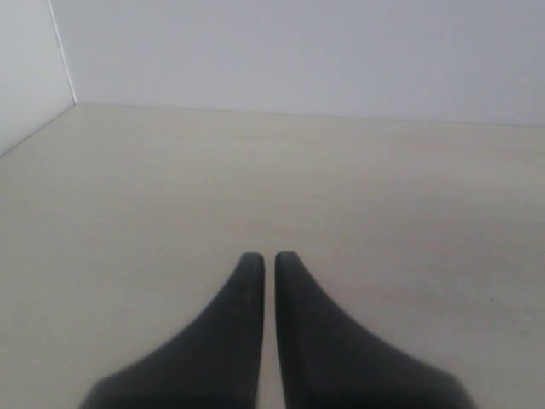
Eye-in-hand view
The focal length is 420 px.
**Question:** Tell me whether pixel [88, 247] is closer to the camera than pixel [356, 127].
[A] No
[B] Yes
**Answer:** [B] Yes

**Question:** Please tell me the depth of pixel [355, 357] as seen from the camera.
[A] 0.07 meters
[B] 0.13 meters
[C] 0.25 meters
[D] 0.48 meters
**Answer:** [A] 0.07 meters

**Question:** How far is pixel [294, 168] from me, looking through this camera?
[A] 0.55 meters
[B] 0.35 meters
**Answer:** [A] 0.55 meters

